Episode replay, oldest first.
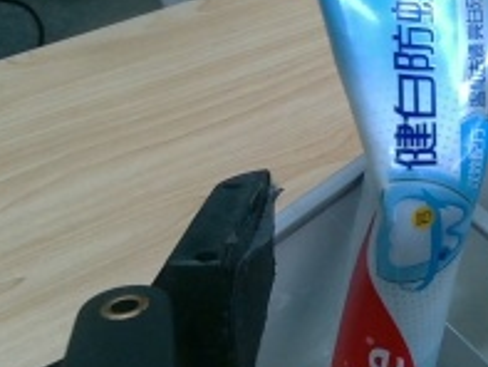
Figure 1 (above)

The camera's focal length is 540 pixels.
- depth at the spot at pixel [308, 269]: 166 mm
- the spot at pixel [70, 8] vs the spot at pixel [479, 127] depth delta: 1414 mm
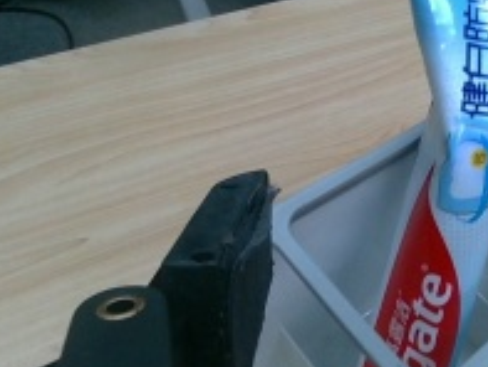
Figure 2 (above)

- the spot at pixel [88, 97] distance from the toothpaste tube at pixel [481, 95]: 302 mm
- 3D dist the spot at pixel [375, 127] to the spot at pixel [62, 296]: 206 mm
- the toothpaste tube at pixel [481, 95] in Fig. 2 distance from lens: 140 mm
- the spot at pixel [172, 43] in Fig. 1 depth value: 382 mm
